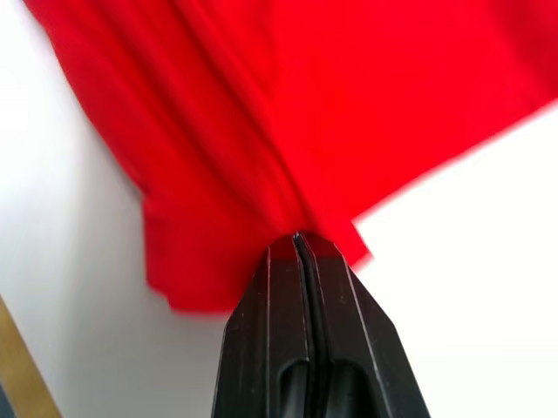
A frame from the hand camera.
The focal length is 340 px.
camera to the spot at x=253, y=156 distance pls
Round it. 4 in
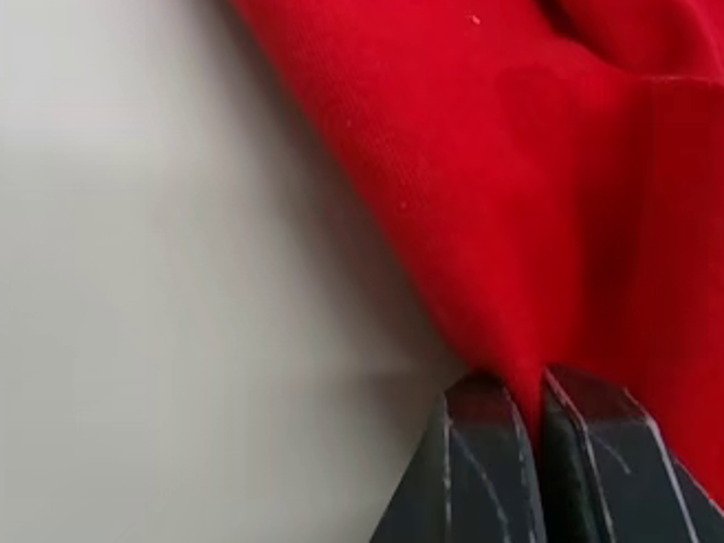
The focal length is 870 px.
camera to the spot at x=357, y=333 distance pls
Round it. 4 in
